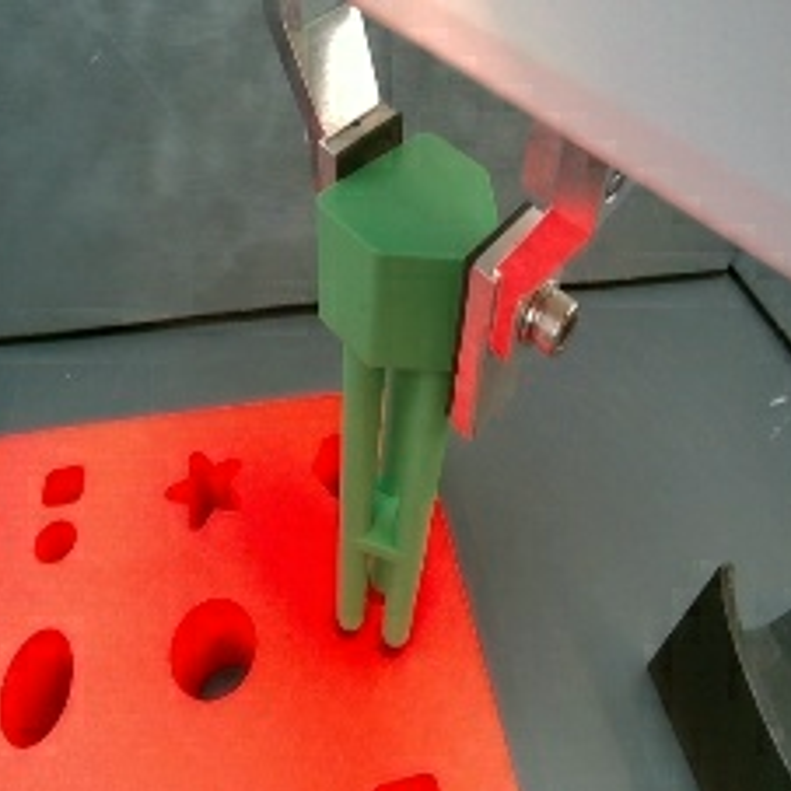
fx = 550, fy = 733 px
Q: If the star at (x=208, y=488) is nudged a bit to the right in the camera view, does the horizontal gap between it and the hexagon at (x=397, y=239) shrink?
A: Yes.
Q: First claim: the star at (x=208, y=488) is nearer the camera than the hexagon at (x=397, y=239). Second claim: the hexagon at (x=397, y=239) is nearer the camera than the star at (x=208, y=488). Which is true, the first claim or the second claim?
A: The second claim.
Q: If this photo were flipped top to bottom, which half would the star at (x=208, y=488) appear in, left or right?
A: Left.
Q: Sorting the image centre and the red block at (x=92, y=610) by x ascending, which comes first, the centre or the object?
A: The object.
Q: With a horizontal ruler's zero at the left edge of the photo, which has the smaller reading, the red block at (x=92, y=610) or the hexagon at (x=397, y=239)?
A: The red block.
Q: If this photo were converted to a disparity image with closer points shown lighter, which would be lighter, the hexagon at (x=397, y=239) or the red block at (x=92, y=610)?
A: The hexagon.
